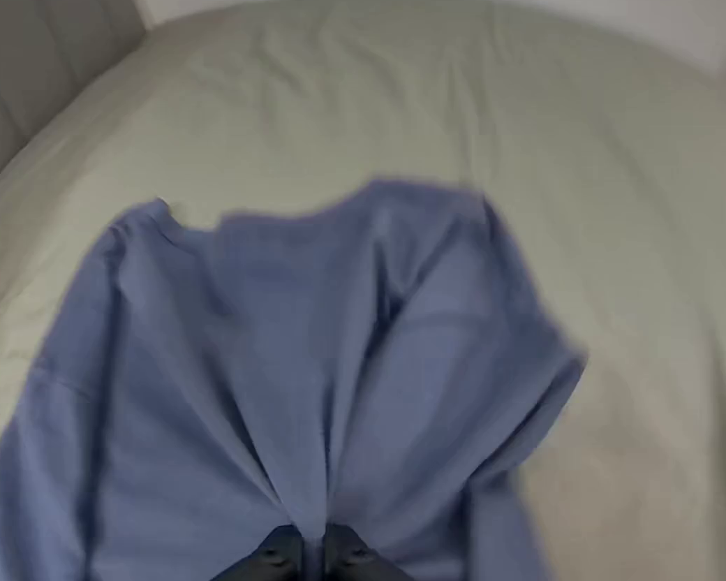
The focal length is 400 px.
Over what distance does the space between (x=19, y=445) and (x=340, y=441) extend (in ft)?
0.554

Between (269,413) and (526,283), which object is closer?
(269,413)

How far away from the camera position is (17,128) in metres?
0.389

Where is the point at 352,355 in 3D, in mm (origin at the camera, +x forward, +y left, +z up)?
(170, 5, -28)

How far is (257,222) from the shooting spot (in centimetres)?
23.6

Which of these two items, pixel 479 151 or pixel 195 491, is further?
pixel 479 151

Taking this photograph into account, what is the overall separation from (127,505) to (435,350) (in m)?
0.156

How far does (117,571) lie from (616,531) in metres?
0.226

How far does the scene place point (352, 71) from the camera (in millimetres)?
380

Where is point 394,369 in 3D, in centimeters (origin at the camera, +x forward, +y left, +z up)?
(16.8, -1.4, -3.4)

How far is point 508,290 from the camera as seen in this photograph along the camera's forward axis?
0.691 feet

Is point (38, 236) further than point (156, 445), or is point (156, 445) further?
point (38, 236)

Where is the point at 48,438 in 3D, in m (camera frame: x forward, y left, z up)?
(0.143, 0.154, -0.067)

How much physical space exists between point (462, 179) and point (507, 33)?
0.415 metres

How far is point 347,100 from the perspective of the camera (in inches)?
13.30

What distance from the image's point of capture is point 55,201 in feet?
0.927

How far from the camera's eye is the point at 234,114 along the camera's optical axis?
13.22 inches

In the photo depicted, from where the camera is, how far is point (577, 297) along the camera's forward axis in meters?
0.213

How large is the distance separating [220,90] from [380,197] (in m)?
0.255

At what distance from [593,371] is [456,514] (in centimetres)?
10.8

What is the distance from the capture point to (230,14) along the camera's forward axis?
0.606 meters

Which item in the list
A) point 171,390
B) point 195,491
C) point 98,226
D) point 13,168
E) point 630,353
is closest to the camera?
point 195,491

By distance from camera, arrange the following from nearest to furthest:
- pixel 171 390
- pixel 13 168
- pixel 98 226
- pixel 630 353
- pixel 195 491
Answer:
pixel 195 491 < pixel 171 390 < pixel 630 353 < pixel 98 226 < pixel 13 168
